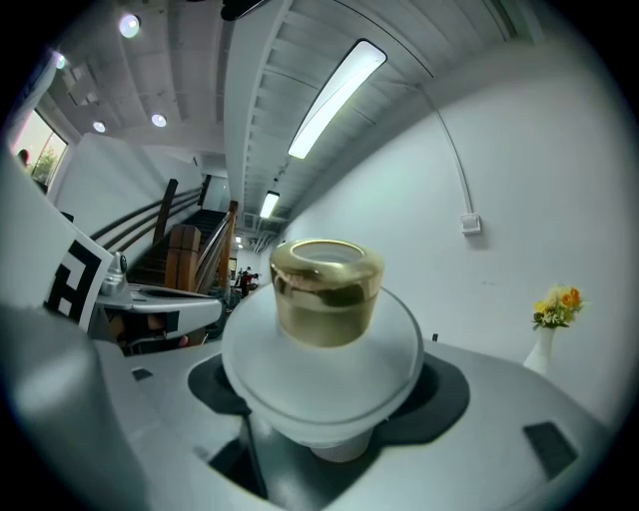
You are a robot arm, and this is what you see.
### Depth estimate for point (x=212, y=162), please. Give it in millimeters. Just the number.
3531

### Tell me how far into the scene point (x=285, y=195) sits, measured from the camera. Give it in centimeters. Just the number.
277

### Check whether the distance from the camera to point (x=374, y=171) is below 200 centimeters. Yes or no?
yes

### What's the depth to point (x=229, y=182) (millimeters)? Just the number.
1946

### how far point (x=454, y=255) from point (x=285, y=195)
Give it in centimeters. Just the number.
284

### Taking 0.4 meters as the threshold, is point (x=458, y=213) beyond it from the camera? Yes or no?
yes

